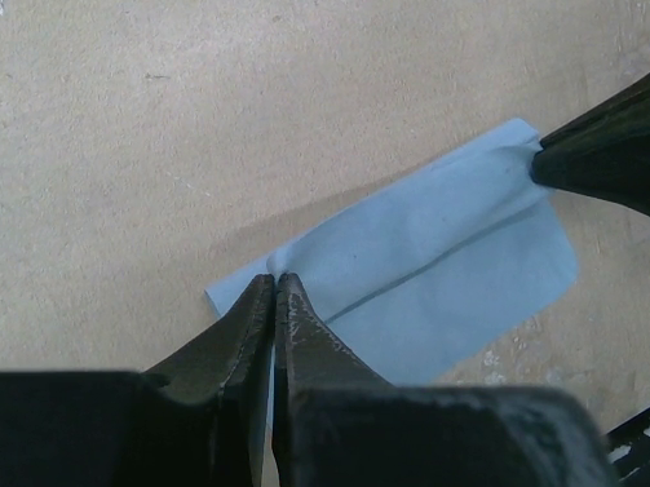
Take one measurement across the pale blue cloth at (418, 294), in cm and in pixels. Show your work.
Physical size ~ 6.9 cm
Endpoints: (364, 199), (456, 361)
Size in pixels = sqrt((456 - 364)**2 + (361 - 199)**2) = 186 px
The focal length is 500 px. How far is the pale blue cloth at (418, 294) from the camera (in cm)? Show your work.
Distance = focal length * physical size / size in pixels = 500 * 6.9 / 186 = 18.5 cm
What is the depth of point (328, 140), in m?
0.18
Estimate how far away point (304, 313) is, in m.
0.11
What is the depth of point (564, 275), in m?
0.20
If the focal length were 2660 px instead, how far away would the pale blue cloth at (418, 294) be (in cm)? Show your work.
Distance = focal length * physical size / size in pixels = 2660 * 6.9 / 186 = 98.7 cm
